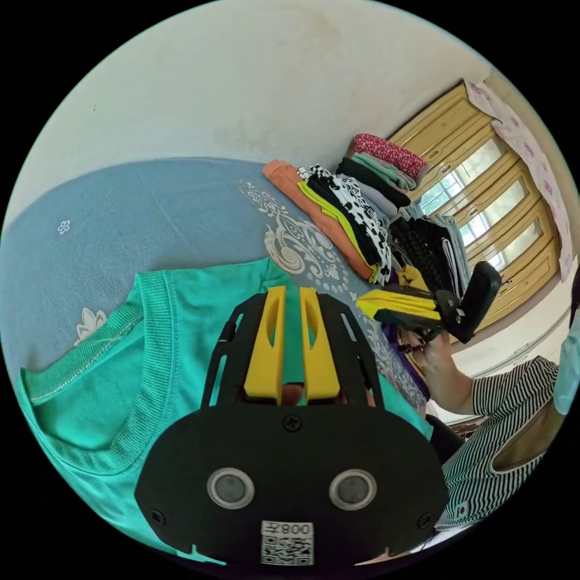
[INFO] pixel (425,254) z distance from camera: 0.70 metres.
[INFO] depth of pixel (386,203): 0.75 metres.
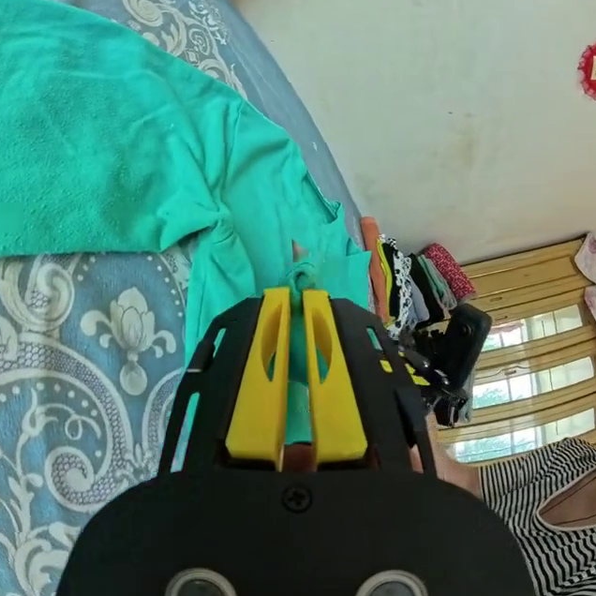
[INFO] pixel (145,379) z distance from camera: 0.16 metres.
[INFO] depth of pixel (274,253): 0.35 metres.
